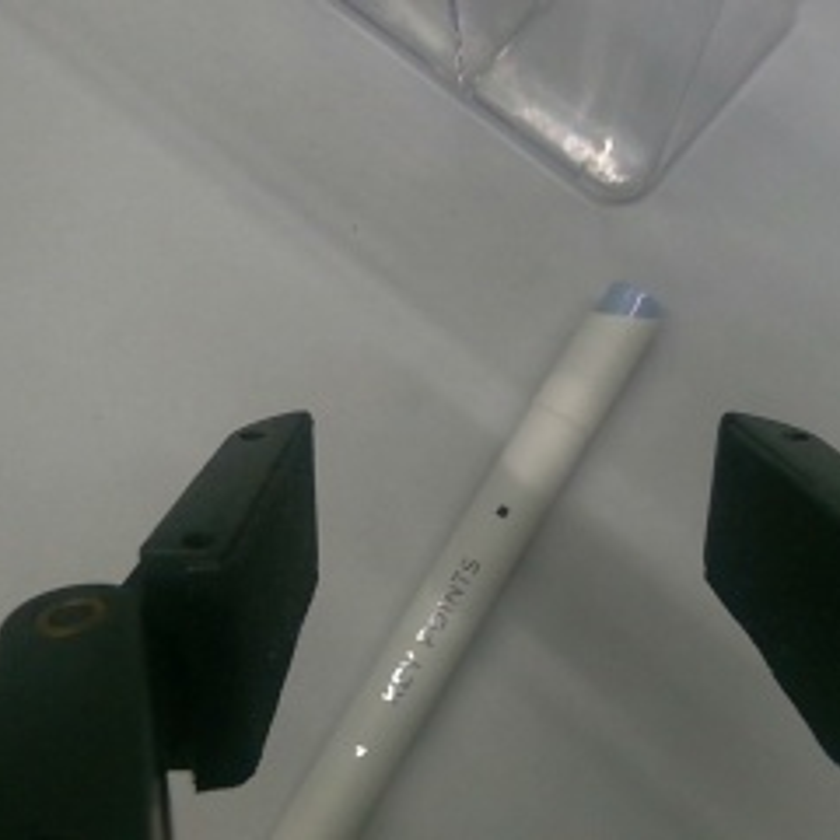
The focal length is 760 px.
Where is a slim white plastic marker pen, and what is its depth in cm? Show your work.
Location: (484, 572)
Endpoints: (441, 556), (498, 590)
Span in pixels = √((498 − 441)² + (590 − 556)²) = 66 px
True span ≈ 1.2 cm
Distance from the camera = focal length × true span / span in pixels = 760 × 1.2 / 66 = 13.8 cm
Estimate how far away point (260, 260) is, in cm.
15.7
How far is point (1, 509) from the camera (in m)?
0.153
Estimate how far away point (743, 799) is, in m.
0.135
